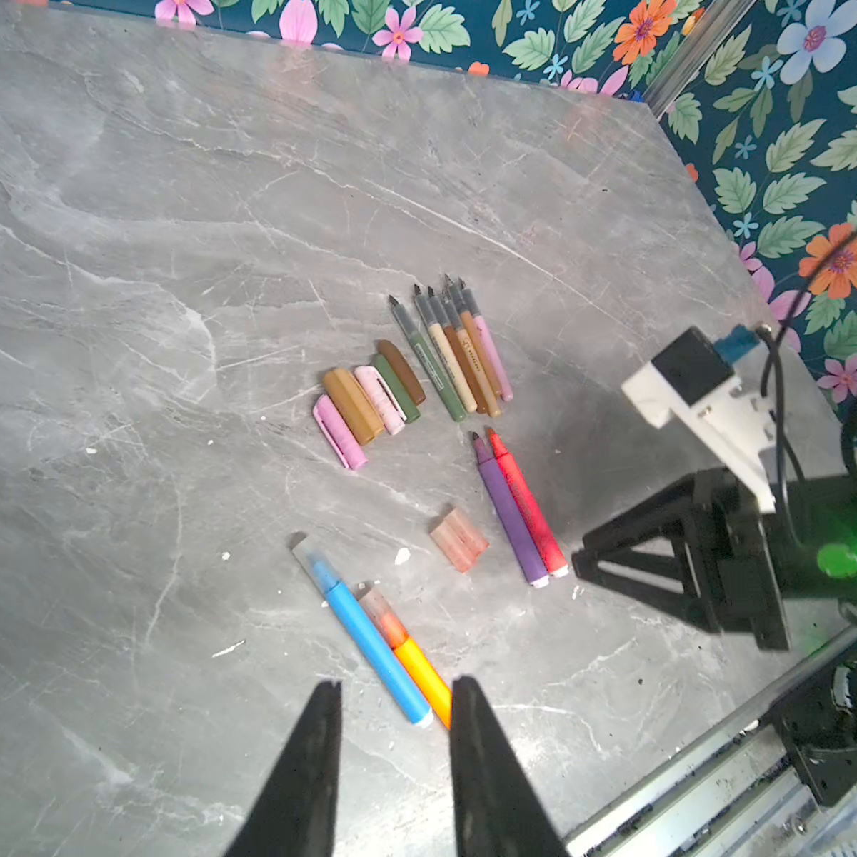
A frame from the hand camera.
1. What left-right shift would put the TCP in line with the capped blue pen at pixel (373, 645)?
1.4cm left
2. Looking at the image, is the pulled pen caps at pixel (361, 408) situated on the gripper's left or right?
Left
3. Sideways distance, fingertips to the bare pens at pixel (450, 358)?
4.9cm right
